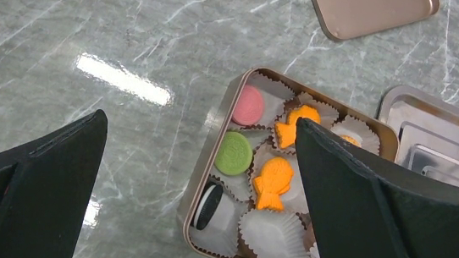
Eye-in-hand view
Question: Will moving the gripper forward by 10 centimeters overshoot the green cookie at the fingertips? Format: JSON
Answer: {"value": true}

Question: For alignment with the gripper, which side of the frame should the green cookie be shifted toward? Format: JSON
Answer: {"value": "left"}

